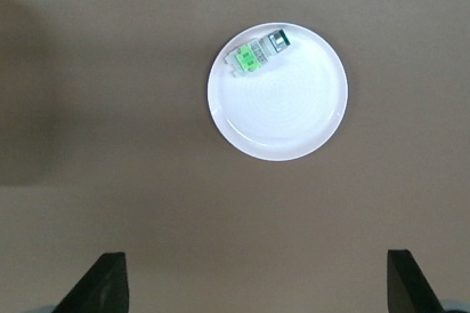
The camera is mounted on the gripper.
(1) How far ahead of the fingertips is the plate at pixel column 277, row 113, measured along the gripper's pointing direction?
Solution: The plate at pixel column 277, row 113 is 0.440 m ahead.
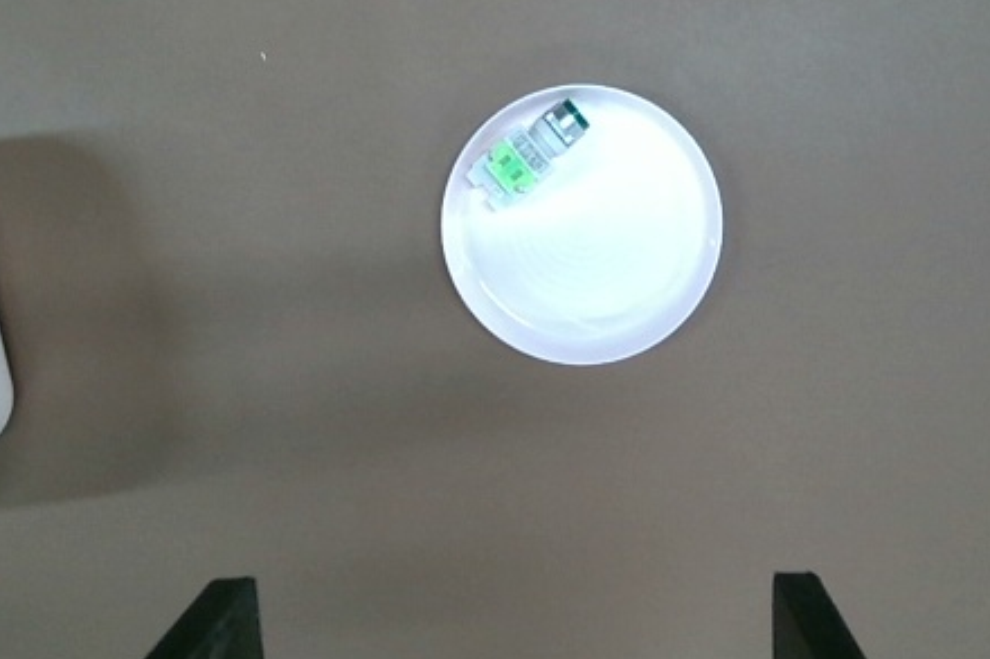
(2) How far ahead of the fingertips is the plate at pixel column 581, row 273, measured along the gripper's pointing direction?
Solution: The plate at pixel column 581, row 273 is 0.432 m ahead.
